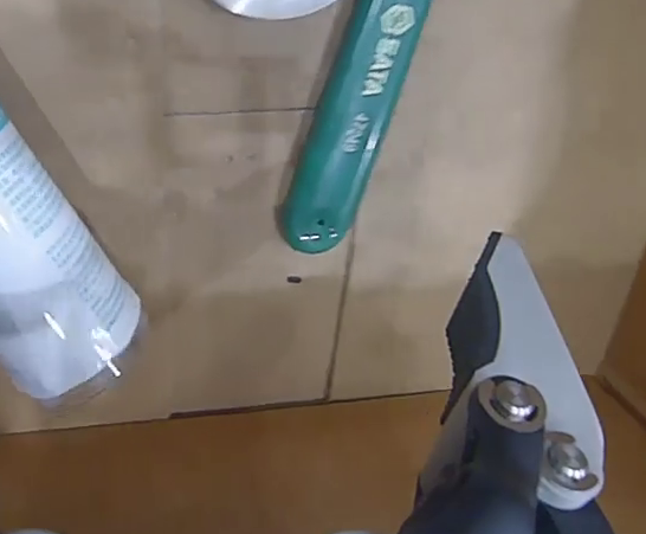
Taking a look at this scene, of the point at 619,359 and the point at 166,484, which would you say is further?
the point at 619,359

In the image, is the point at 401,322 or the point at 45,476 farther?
the point at 401,322

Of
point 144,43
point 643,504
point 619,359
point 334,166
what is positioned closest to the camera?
point 144,43

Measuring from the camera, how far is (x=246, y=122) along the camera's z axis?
0.16 meters

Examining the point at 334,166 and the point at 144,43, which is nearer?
the point at 144,43

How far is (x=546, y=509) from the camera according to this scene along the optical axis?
0.09 m

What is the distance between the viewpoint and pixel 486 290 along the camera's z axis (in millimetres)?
120

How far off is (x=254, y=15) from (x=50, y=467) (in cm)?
15.6

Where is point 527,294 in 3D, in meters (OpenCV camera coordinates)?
(0.038, 0.005, 0.119)

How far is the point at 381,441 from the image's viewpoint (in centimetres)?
21.1

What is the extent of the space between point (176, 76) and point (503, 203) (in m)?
0.12

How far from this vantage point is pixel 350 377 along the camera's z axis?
218 mm

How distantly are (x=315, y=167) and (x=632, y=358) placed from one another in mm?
148

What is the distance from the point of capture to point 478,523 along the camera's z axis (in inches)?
2.98

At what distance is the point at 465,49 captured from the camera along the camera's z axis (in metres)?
0.17

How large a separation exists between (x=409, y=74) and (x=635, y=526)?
0.502 feet

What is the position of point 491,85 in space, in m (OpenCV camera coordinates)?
(0.049, -0.054, 0.176)

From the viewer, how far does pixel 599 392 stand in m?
0.25

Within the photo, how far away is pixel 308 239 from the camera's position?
0.18m

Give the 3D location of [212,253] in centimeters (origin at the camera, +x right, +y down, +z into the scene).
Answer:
(-3.4, -0.4, 17.5)

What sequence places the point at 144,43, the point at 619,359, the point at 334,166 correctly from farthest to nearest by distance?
the point at 619,359 > the point at 334,166 > the point at 144,43

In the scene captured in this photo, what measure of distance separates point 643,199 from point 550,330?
0.13 metres

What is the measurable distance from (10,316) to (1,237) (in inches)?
0.80
